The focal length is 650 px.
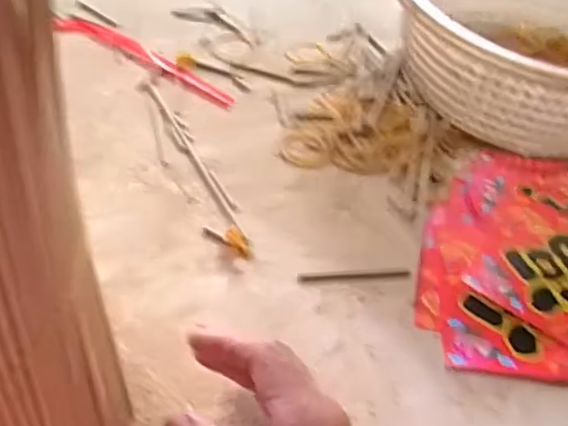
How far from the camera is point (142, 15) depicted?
0.633 m

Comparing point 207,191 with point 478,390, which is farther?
point 207,191

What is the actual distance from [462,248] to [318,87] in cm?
19.7

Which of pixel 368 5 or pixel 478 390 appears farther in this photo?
pixel 368 5

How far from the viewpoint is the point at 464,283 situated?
451mm

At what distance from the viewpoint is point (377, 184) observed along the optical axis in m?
0.501

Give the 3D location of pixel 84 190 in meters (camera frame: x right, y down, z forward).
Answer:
(-0.147, -0.016, 0.470)

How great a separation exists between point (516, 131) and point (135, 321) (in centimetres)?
32.4

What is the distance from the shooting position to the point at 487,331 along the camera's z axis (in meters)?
0.425

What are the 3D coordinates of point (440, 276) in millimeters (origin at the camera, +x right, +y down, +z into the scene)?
(108, 44, 452)

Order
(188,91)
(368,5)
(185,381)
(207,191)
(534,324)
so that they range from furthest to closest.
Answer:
(368,5)
(188,91)
(207,191)
(534,324)
(185,381)

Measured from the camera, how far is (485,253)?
1.550 ft

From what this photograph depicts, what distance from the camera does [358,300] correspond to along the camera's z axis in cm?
43.5

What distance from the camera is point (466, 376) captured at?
1.332 ft

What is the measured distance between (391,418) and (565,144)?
26.5 centimetres

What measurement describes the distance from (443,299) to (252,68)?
0.928 feet

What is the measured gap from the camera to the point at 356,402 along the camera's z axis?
0.389 m

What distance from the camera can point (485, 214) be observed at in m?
0.500

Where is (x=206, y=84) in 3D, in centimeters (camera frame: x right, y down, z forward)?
(-6.9, -11.3, 56.9)

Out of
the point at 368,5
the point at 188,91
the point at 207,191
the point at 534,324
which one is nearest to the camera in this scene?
the point at 534,324

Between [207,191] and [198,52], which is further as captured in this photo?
[198,52]

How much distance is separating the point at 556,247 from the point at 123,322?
0.311 metres

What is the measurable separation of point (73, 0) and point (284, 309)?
395 millimetres
